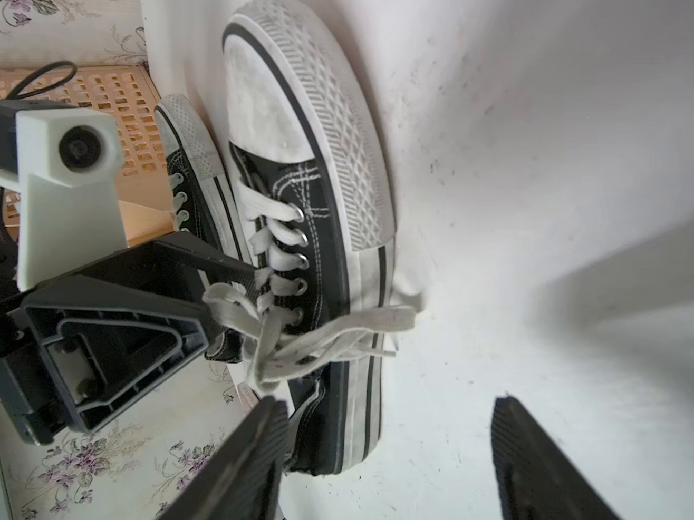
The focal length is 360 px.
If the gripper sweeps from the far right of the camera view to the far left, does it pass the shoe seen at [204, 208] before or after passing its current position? after
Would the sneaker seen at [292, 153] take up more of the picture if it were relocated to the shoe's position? no
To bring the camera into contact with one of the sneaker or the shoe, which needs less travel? the sneaker
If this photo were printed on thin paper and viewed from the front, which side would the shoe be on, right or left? left
